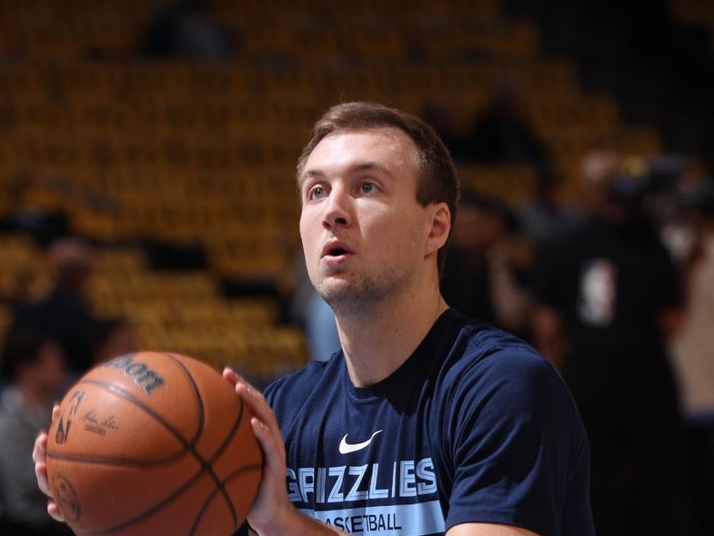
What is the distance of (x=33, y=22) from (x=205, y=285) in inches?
189

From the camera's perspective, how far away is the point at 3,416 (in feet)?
40.5

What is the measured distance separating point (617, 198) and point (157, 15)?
13.0 meters

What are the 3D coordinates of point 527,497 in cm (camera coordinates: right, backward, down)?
(34, -514, 45)

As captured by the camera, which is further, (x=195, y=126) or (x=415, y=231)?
(x=195, y=126)

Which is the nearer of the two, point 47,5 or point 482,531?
point 482,531

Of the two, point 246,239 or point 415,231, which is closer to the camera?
point 415,231

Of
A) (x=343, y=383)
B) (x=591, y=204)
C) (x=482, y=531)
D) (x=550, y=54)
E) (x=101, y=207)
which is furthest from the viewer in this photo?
(x=550, y=54)

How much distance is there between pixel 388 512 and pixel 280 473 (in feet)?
0.93

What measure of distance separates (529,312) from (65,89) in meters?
9.86

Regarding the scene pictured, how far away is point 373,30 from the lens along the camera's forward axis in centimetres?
2763

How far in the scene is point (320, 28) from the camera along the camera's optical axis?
27048mm

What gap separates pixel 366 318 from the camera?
235 inches

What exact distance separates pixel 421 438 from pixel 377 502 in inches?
6.6

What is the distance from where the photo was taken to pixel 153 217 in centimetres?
2169

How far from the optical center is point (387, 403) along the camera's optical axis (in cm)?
587

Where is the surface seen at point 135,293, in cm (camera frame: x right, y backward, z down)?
(-168, -1994, 19)

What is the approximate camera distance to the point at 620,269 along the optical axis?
1270 centimetres

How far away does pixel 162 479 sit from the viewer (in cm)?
527

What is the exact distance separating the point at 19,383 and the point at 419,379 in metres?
7.11

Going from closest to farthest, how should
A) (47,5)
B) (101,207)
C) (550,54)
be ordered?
(101,207) → (47,5) → (550,54)

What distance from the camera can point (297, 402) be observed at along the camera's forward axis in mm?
6312

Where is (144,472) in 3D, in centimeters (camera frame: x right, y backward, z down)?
(-43, -527, 41)
